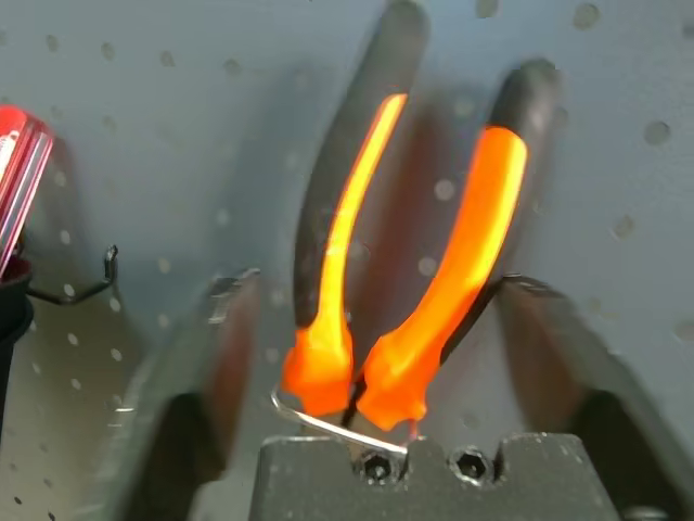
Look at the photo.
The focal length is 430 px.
What's the distance from my viewpoint to the spot at <589, 98>? (in millimeters) A rough figure will do.
111mm.
what depth is the spot at <387, 309> at
(in millimeters) A rough figure will do.
141mm.
Could you estimate how far the spot at <128, 357> is from the camera? (in millimeters) A rough figure will do.
183mm.
The spot at <238, 478> or the spot at <673, 118>: which one is farther away from the camera?
The spot at <238, 478>.
How far is the spot at <37, 205> from me, looking through this camera? (in millimeters) A rough figure will do.
177mm.
What is the depth value of the spot at <593, 84>? (in millimeters) A rough figure will do.
110mm.
